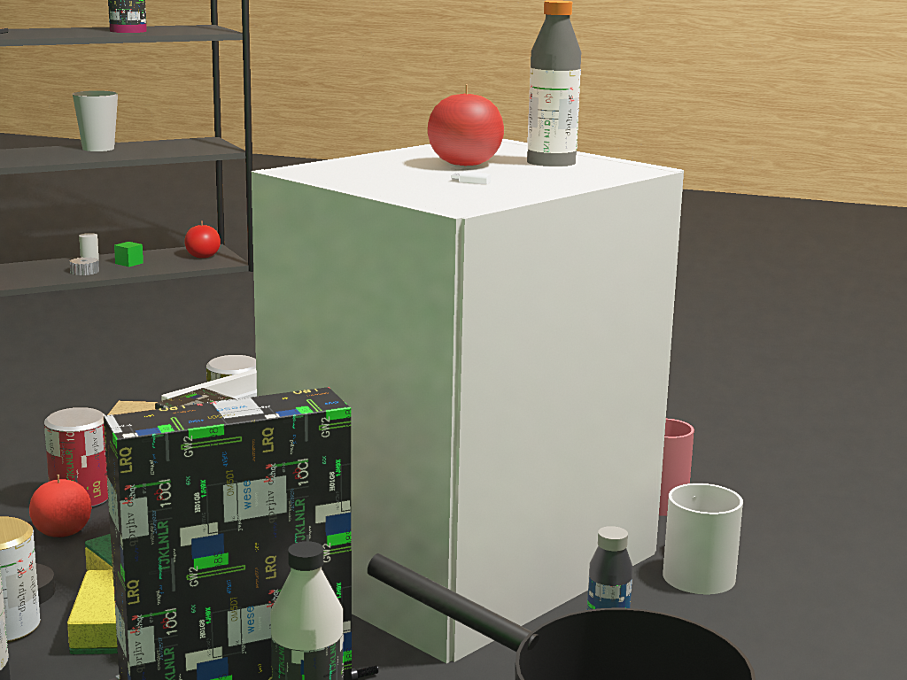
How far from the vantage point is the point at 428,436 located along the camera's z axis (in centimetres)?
131.6

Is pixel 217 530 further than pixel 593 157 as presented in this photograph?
No

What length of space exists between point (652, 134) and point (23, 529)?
2.57 metres

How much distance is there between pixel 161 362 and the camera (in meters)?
2.23

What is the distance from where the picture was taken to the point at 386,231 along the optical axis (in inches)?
51.05

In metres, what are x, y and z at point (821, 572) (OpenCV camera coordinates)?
(0.421, 0.266, 1.572)

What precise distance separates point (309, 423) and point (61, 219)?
85.67 inches

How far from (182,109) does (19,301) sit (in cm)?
164.6

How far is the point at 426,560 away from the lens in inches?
53.41

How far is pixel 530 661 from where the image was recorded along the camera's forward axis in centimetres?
120.4

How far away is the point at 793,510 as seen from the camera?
68.18 inches

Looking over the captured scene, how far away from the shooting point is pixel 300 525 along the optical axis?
1.21 metres

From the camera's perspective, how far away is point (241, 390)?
1746mm

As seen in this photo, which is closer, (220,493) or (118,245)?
(220,493)

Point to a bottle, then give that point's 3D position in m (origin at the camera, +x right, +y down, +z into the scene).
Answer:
(610,571), at (0.158, 0.232, 1.377)

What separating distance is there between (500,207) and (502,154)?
0.920ft

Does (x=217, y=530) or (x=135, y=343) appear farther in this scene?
(x=135, y=343)

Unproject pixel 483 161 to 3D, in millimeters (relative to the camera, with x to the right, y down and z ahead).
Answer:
(32, -190, 1463)
